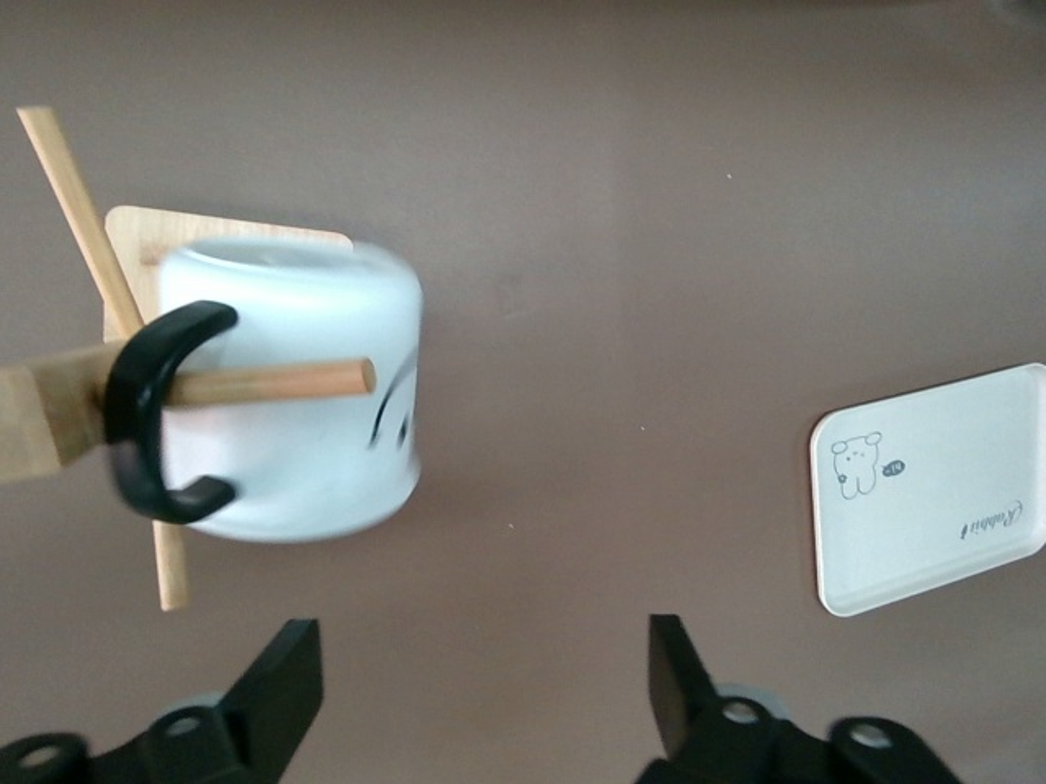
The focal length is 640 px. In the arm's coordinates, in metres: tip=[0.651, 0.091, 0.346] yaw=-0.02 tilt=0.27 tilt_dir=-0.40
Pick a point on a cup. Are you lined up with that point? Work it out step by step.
Cup: pixel (317, 469)
Spot straight below the gripper: (404, 399)
Offset right in the image ≈ -0.044 m
Offset up in the image ≈ 0.032 m (measured parallel to the ground, though from here the point appears below the landing spot)
Image right, in the arm's axes = (cos(yaw), sin(yaw)) = (cos(-0.02), sin(-0.02)) = (1.000, -0.020)
Image up, in the arm's axes = (-sin(yaw), cos(yaw)) = (0.020, 1.000)
Move = offset right × image right + offset up × image up = -0.044 × (1.000, -0.020) + 0.032 × (0.020, 1.000) = (-0.043, 0.033) m
Target = tip + move = (0.651, 0.091) + (-0.043, 0.033) = (0.608, 0.124) m
Distance to move = √((-0.043)² + 0.033²) = 0.054 m
Lined up (within 0.02 m)? 0.054 ≥ 0.02, so no
